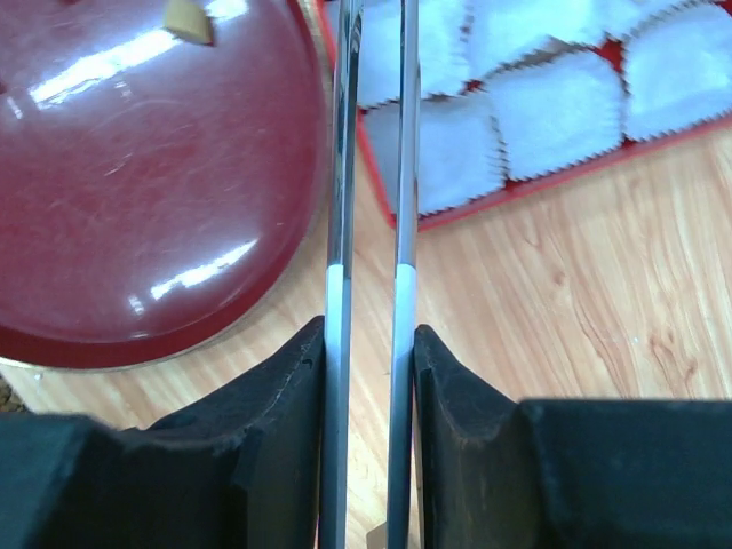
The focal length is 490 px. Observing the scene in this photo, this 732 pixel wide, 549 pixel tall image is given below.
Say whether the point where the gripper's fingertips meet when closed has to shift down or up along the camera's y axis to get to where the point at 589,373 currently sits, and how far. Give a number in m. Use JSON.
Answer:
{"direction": "down", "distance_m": 0.058}

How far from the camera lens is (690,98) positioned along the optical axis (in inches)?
12.13

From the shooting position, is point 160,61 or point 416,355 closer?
point 416,355

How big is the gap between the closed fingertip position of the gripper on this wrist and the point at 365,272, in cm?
18.5

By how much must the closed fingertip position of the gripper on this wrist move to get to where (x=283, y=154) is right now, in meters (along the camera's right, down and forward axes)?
(-0.053, -0.091, 0.158)

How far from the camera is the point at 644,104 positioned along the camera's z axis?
0.988ft

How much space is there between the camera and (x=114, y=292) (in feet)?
1.06

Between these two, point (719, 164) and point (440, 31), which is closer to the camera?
point (440, 31)

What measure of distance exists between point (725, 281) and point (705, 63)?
0.522 feet

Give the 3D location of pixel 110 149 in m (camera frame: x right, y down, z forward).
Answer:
(-0.153, -0.075, 0.300)

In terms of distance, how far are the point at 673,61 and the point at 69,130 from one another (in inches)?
14.76

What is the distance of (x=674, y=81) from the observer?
30.6 cm

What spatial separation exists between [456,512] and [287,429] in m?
0.04

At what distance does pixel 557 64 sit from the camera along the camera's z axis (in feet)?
0.94

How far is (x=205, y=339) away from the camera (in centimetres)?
31.3

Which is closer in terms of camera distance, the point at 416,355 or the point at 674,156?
the point at 416,355

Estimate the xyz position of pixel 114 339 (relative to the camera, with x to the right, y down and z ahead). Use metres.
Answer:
(-0.165, 0.043, 0.330)

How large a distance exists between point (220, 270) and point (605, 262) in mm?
267

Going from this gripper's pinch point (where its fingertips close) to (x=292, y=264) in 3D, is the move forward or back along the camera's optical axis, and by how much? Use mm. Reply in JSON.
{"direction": "forward", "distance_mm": 180}

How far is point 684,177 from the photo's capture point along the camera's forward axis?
12.98 inches

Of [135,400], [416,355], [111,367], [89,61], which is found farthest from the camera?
[135,400]

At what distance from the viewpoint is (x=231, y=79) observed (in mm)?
295

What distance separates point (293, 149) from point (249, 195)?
4.0cm

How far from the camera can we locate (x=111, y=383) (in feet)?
1.13

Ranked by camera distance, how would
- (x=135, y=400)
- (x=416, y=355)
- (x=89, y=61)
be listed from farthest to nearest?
1. (x=135, y=400)
2. (x=89, y=61)
3. (x=416, y=355)

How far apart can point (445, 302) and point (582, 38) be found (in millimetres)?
186

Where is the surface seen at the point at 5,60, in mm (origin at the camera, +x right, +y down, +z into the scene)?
(-203, -121, 284)
